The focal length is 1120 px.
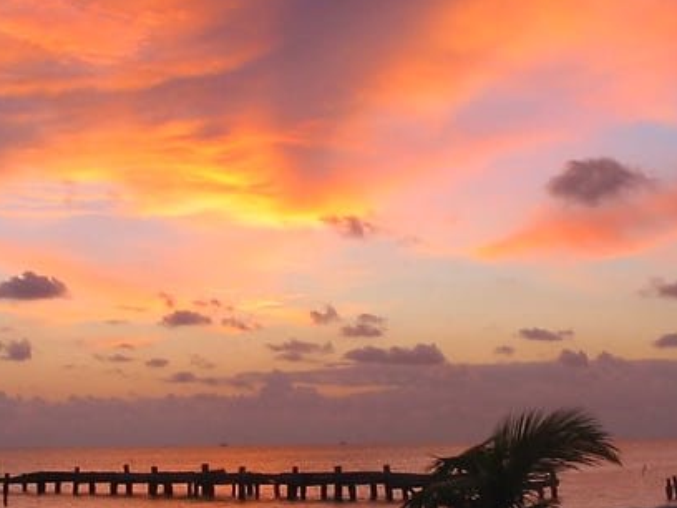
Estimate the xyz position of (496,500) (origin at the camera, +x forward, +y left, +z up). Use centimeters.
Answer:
(1168, -169, -263)

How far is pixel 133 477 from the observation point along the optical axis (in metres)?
67.1

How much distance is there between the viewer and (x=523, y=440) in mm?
11596

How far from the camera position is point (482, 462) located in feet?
38.0

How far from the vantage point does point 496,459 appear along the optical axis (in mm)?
11492

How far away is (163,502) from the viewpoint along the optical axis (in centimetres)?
6364

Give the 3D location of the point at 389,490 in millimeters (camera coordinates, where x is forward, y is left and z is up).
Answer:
(58734, -2682, -12614)

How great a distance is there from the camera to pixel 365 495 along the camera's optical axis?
71433 mm

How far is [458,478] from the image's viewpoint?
38.3 ft

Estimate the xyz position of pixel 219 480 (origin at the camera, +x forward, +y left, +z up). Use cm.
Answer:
(6355, 677, -1296)

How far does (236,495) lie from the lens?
2664 inches

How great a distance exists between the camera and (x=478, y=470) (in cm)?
1162

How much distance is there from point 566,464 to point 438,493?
139 centimetres
